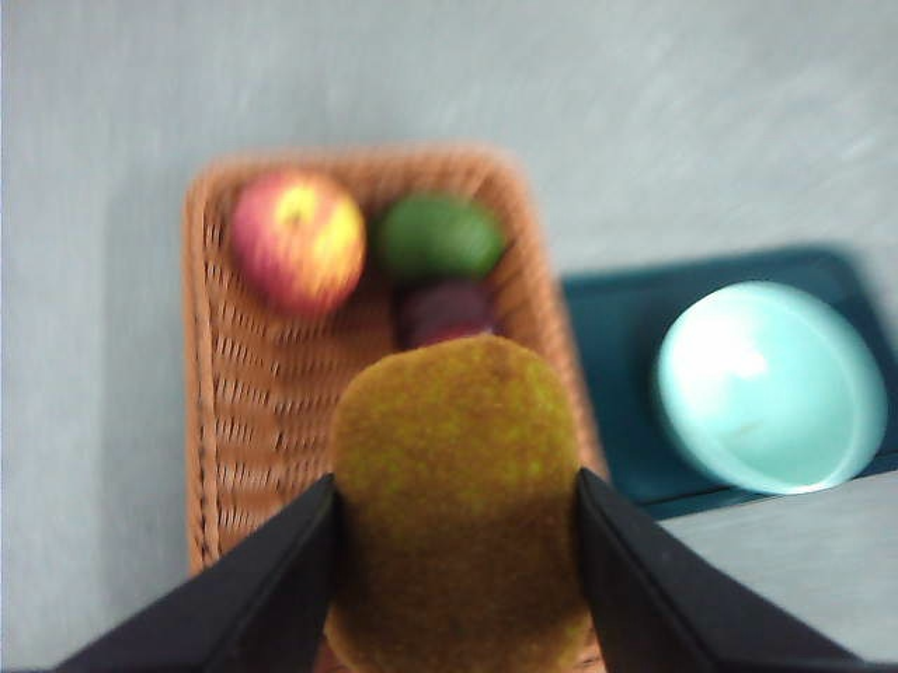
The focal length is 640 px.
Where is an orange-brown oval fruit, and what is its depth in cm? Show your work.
Location: (453, 447)
Endpoints: (344, 504), (573, 504)
Apparent span = 573 - 344 = 229 px
True span ≈ 4.0 cm
Distance = focal length × true span / apparent span = 640 × 4.0 / 229 = 11.2 cm
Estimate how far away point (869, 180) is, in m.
0.503
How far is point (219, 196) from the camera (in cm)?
35.4
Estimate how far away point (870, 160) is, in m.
0.511
